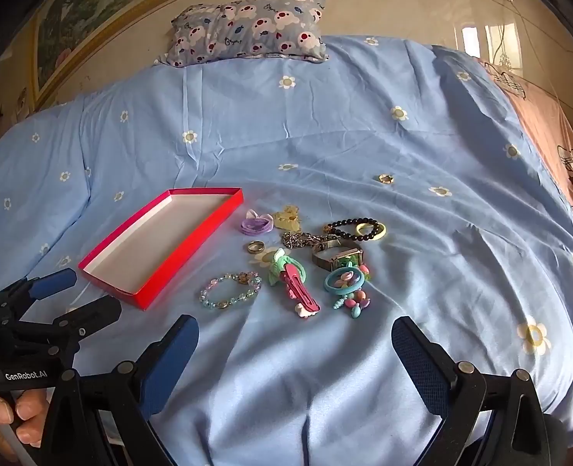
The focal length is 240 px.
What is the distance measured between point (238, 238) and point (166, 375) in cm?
28.3

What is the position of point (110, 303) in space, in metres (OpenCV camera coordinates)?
(-0.118, 0.045, 0.121)

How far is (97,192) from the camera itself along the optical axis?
0.713 meters

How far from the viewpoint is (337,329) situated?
0.607 feet

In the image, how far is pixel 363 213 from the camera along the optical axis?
1.081 feet

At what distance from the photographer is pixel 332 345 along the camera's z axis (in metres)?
0.172

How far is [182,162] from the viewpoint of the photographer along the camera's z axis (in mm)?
642

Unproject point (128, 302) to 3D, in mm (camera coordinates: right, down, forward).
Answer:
(-204, 85, 246)

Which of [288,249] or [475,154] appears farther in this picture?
[475,154]

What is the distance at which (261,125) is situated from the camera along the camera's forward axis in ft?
2.031

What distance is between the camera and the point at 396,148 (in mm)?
508

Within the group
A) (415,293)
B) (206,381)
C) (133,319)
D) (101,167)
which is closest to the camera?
(206,381)

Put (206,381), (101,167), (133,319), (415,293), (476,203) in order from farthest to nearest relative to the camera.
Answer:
(101,167) > (476,203) > (133,319) > (415,293) > (206,381)

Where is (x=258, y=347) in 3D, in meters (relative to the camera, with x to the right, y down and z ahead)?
(-0.023, 0.093, 0.177)

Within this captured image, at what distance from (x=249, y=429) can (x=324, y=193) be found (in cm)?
34.5

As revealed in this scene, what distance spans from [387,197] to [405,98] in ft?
1.305

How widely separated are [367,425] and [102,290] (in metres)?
0.391

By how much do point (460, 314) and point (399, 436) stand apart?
0.404 feet

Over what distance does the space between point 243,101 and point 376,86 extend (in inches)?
14.98

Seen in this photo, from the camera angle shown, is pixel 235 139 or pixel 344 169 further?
pixel 235 139

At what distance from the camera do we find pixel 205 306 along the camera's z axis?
0.229 m

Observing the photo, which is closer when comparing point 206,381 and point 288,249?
point 206,381

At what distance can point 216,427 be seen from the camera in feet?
0.417
